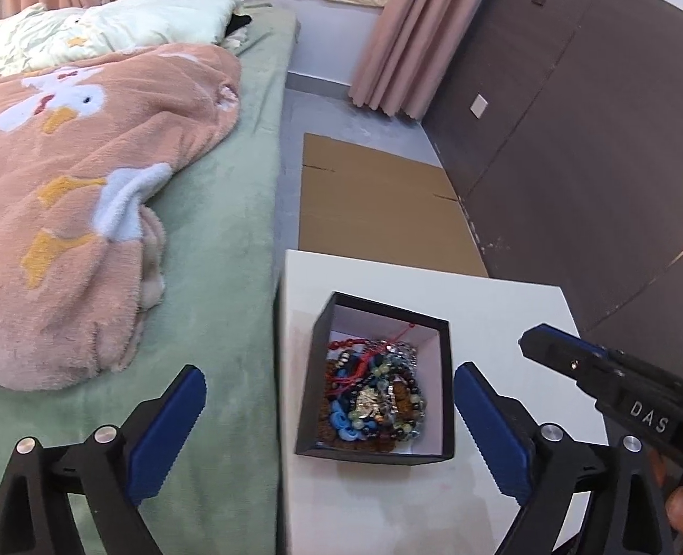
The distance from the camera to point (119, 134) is 26.1 centimeters.
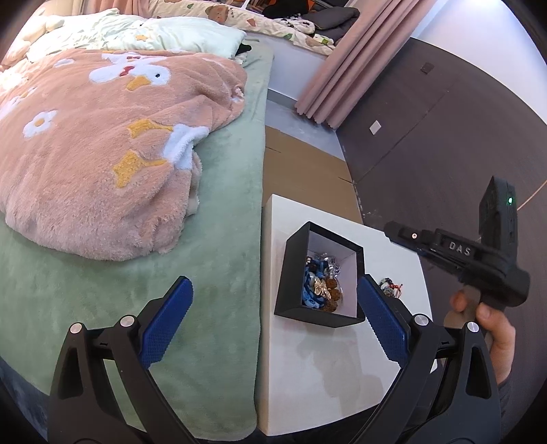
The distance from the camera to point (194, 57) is 34.2 centimeters.
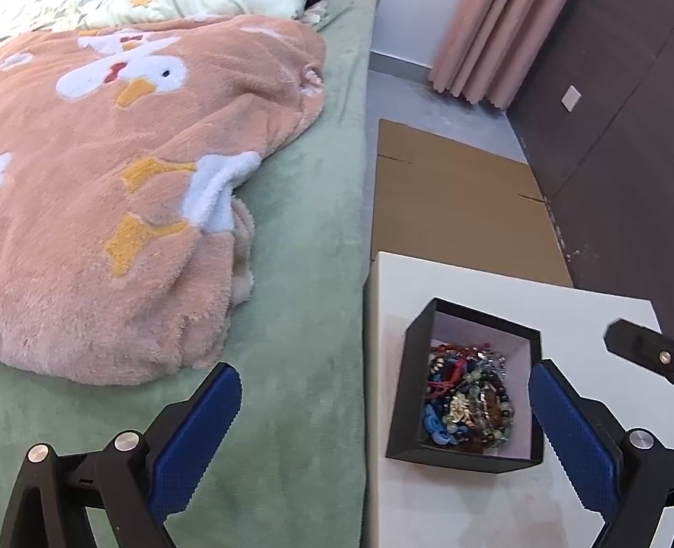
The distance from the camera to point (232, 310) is 30.0 centimeters.
